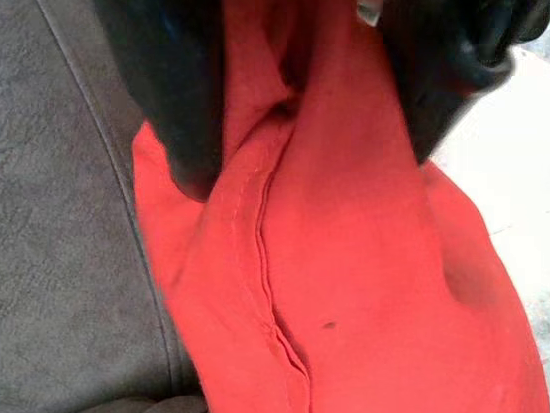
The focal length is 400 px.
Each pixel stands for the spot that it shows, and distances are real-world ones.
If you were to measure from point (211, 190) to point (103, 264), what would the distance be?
0.14 metres

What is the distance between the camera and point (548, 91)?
1.889 ft

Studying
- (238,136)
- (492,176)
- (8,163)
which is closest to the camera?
(238,136)

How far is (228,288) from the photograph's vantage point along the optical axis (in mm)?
71

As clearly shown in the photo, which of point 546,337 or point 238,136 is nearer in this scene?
point 238,136

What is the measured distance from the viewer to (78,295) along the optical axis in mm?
183

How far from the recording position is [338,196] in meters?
0.07

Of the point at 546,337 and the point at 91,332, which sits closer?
the point at 91,332

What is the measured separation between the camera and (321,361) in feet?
0.25

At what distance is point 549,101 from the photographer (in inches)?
22.81

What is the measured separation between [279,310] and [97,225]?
14.6 centimetres

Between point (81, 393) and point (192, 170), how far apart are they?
169mm

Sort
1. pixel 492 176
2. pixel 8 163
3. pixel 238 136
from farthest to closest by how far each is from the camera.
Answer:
pixel 492 176 > pixel 8 163 > pixel 238 136

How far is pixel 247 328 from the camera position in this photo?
74 mm

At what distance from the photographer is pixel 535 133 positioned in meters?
0.59

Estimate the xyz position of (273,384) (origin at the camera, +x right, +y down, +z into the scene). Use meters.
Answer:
(0.000, 0.035, 0.078)

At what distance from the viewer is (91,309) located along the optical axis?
0.19 m

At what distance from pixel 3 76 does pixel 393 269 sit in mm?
184

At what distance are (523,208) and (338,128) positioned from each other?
0.68 metres

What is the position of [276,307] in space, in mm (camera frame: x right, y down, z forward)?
(0, 19, 72)

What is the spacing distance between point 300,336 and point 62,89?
0.582 feet

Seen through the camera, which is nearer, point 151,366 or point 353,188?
point 353,188

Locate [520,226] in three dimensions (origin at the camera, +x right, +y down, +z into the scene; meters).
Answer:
(0.401, 0.033, 0.626)
